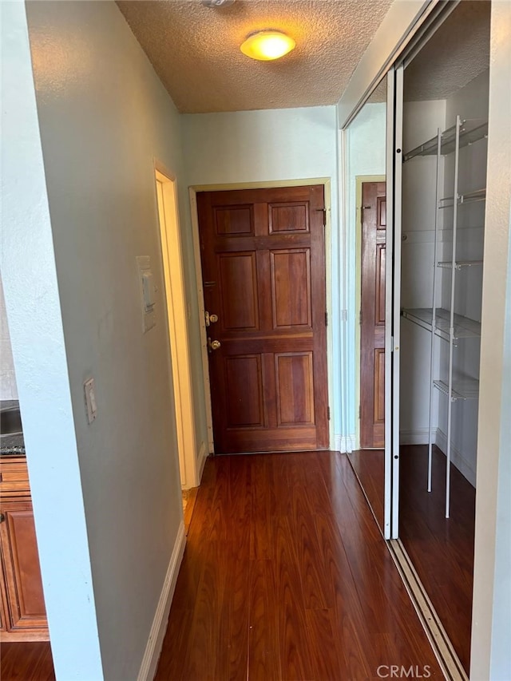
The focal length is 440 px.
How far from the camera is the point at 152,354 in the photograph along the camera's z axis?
1920 millimetres

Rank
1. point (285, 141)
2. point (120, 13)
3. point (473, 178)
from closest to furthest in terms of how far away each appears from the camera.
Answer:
point (120, 13) < point (473, 178) < point (285, 141)

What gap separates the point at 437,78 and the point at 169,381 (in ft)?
7.34

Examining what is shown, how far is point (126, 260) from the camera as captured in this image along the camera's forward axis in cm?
159

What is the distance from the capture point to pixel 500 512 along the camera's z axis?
3.68ft

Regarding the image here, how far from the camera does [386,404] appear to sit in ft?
7.16

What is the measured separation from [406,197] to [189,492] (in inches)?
94.0

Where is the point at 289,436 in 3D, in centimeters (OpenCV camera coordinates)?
(26, 75, 344)

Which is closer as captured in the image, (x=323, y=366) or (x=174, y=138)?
(x=174, y=138)

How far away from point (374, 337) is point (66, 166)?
2362 millimetres

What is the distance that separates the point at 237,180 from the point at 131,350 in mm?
1911

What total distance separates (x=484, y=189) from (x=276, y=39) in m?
1.15

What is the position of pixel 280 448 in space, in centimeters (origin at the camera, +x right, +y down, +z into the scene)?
(20, 84, 345)

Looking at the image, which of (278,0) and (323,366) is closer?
(278,0)

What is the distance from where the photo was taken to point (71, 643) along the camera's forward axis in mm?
1174

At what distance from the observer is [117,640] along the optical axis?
131 centimetres

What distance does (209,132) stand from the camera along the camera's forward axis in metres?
3.04

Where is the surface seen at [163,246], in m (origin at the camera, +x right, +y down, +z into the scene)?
(-0.56, -0.57, 2.69)

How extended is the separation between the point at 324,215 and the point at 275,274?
1.75 feet

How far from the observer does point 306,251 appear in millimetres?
3182

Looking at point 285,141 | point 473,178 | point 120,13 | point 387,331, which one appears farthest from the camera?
point 285,141

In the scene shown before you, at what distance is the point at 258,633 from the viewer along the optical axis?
1.80 m

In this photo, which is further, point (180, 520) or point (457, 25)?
point (180, 520)
